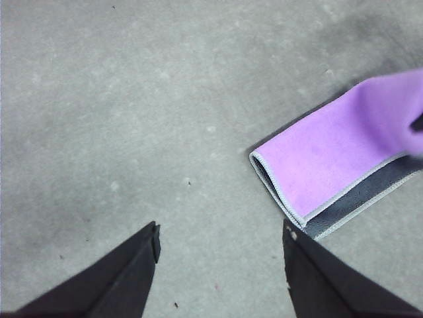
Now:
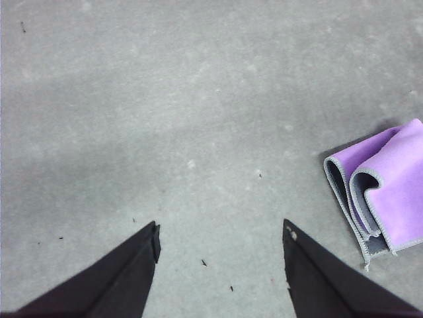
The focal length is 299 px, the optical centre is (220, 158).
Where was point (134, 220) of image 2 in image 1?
[62, 257]
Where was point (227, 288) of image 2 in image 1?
[171, 306]
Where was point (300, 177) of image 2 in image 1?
[230, 177]
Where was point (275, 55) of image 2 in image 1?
[186, 58]
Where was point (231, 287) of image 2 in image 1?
[175, 304]
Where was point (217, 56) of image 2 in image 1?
[125, 69]
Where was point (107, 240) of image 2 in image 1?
[35, 284]
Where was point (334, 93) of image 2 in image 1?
[251, 86]
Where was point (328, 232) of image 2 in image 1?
[266, 226]
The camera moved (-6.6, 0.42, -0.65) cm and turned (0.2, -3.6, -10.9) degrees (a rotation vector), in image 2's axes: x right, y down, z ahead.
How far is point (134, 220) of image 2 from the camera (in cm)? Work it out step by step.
Same point in image 1: (62, 257)
Lens distortion: small
With the camera's turn undone = (62, 257) rotated by (-0.2, 3.6, 10.9) degrees = (70, 226)
Parallax in x = 70 − 134 = -64 px
Pixels from centre = 70 − 220 = -150 px
Depth = (focal length × move right − pixels from centre × move ahead) / parallax = (299 × (-6.6) − (-150) × (-0.65)) / (-64) = (-1973.4 − 97.5) / (-64) = -2070.9 / (-64) = 32.4 cm
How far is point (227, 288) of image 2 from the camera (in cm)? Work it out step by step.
Same point in image 1: (171, 306)
Lens distortion: small
With the camera's turn undone = (171, 306) rotated by (-0.2, 3.6, 10.9) degrees = (163, 296)
Parallax in x = 163 − 227 = -64 px
Pixels from centre = 163 − 220 = -57 px
Depth = (focal length × move right − pixels from centre × move ahead) / parallax = (299 × (-6.6) − (-57) × (-0.65)) / (-64) = (-1973.4 − 37.05) / (-64) = -2010.45 / (-64) = 31.4 cm
